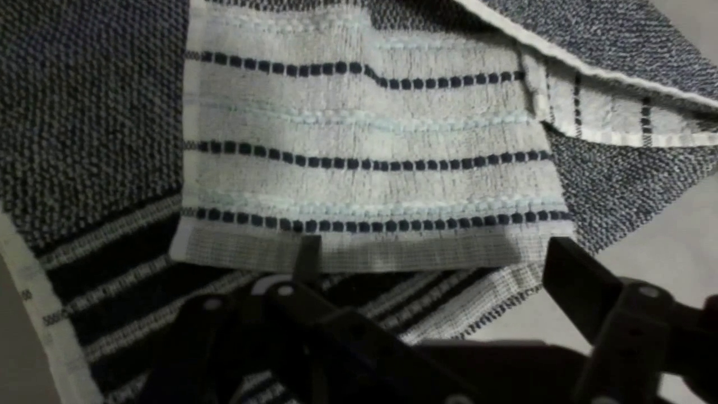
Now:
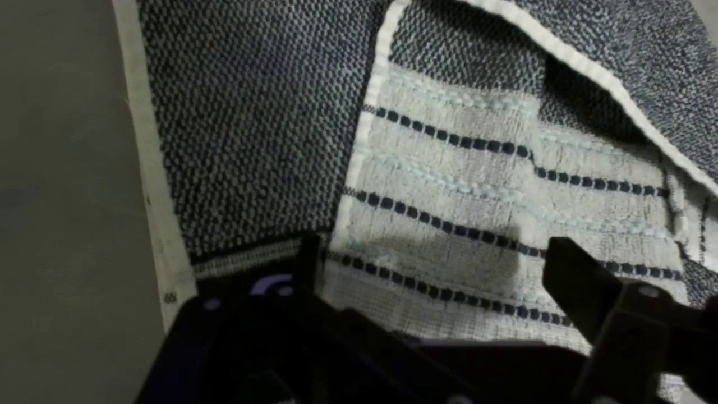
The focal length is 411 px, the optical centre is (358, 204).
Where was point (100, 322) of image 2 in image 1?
out of view
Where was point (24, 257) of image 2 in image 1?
out of view
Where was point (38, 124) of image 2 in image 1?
out of view
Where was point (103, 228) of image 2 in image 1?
out of view
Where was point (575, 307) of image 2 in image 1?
on the gripper
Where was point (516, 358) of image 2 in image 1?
on the gripper
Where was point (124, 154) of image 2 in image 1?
out of view
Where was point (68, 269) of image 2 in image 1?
out of view
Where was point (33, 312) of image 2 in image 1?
out of view
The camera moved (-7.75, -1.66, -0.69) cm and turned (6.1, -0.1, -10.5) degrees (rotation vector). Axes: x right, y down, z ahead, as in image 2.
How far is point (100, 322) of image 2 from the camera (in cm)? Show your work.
Match in image 1: out of view, so can't triangulate
Estimated depth ≈ 15.6 cm
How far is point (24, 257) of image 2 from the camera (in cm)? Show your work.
Match in image 1: out of view, so can't triangulate
Estimated depth ≈ 15.3 cm
